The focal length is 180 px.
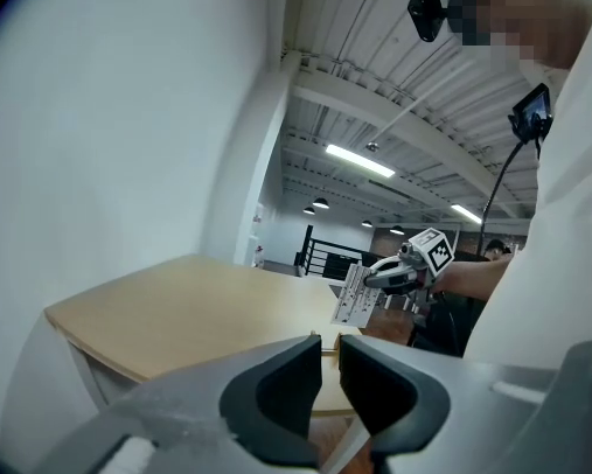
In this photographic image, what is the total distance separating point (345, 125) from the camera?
2.65m

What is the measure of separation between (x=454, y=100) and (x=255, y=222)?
3.01 m

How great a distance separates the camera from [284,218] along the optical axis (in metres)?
4.69

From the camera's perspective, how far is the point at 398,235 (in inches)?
170.03

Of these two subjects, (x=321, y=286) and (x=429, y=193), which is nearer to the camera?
(x=321, y=286)

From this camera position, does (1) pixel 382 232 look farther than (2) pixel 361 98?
Yes

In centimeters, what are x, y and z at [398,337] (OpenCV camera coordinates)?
(141.7, 144.0, 200.6)

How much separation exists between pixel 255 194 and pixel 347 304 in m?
1.64

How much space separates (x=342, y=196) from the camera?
15.179ft

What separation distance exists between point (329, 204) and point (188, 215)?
406.7 centimetres

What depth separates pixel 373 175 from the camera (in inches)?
149.79

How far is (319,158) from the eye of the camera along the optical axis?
12.015 ft

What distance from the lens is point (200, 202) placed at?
1210 millimetres

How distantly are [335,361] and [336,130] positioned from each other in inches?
133.39

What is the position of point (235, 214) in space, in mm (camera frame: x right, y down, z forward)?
(-530, -199, 1526)

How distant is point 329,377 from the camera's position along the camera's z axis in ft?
1.20

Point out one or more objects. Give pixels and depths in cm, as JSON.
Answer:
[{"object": "card", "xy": [352, 295], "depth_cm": 35.1}]

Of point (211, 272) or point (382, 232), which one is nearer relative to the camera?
point (211, 272)
